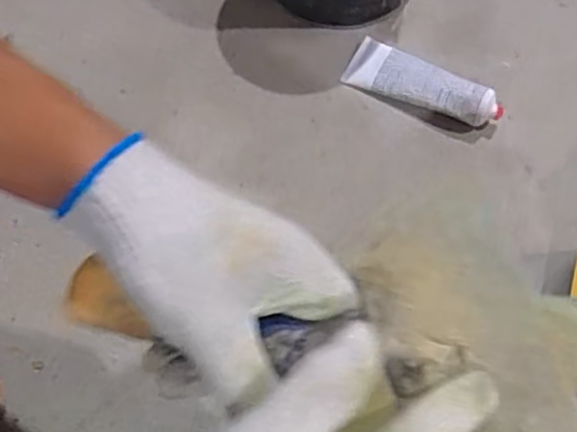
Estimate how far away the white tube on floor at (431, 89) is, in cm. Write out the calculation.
Edge pixels: (351, 58), (502, 117)
True size ≈ 14.8 cm
Apparent size = √((502 - 351)² + (117 - 58)²) = 162 px
Focal length ≈ 680 px
Distance = focal length × true size / apparent size = 680 × 14.8 / 162 = 62.1 cm
